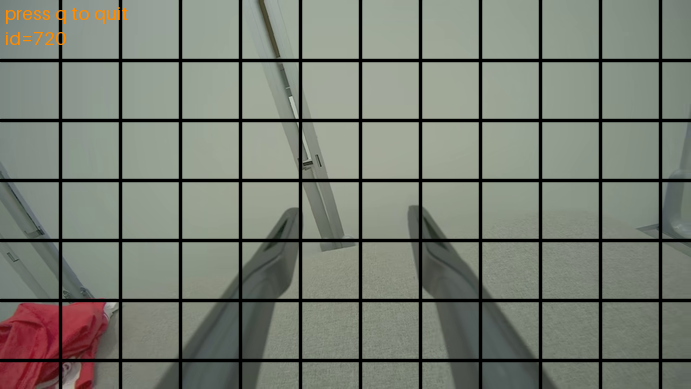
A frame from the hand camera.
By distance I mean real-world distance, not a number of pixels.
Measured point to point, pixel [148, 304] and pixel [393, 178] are 61.6cm apart.
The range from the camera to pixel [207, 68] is 68.2cm.
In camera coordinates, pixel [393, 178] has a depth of 73.8cm.
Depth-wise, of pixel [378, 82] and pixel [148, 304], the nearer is pixel [148, 304].
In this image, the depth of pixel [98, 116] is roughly 75.1cm.
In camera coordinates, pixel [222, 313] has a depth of 6.6cm.
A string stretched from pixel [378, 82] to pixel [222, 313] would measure 67.3cm.
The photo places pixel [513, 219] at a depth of 46.5cm.
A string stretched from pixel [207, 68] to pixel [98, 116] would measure 38.4cm.
